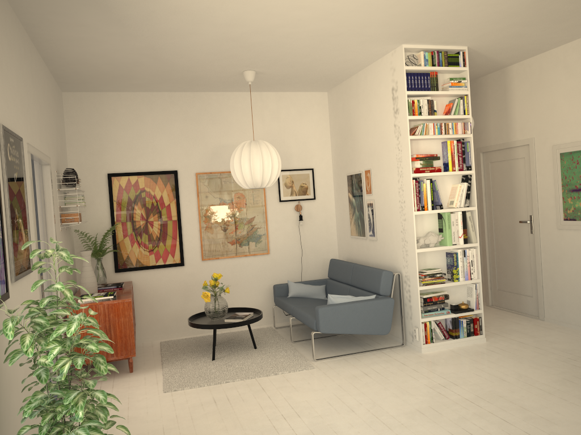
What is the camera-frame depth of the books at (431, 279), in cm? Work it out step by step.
Opposite edges: (419, 280), (446, 278)
Real size across the line of sight ~ 25.9 cm
Apparent size = sqrt((446 - 419)**2 + (280 - 278)**2) = 27 px
Focal length ~ 500 px
Depth = focal length * real size / apparent size = 500 * 25.9 / 27 = 479.6 cm
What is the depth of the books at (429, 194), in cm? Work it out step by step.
Opposite edges: (428, 179), (430, 210)
Real size across the line of sight ~ 30.4 cm
Apparent size = sqrt((430 - 428)**2 + (210 - 179)**2) = 31 px
Depth = focal length * real size / apparent size = 500 * 30.4 / 31 = 490.3 cm
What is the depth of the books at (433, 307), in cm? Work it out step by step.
Opposite edges: (420, 309), (448, 305)
Real size across the line of sight ~ 27.7 cm
Apparent size = sqrt((448 - 420)**2 + (309 - 305)**2) = 28 px
Depth = focal length * real size / apparent size = 500 * 27.7 / 28 = 494.6 cm
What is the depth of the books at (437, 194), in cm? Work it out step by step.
Opposite edges: (433, 179), (439, 209)
Real size across the line of sight ~ 29.2 cm
Apparent size = sqrt((439 - 433)**2 + (209 - 179)**2) = 31 px
Depth = focal length * real size / apparent size = 500 * 29.2 / 31 = 471.0 cm
